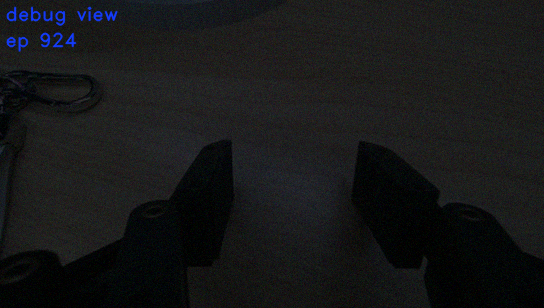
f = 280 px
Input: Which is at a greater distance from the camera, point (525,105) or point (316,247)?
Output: Of the two, point (525,105) and point (316,247), the farther is point (525,105).
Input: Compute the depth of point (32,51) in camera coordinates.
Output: In camera coordinates, point (32,51) has a depth of 0.15 meters.
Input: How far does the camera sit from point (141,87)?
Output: The depth of point (141,87) is 0.14 meters.
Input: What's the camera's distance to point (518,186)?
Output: From the look of it, point (518,186) is 0.11 meters from the camera.
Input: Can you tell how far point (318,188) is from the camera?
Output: Seen from the camera, point (318,188) lies at a depth of 0.11 meters.
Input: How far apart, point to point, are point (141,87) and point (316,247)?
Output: The Euclidean distance from point (141,87) to point (316,247) measures 0.11 meters.
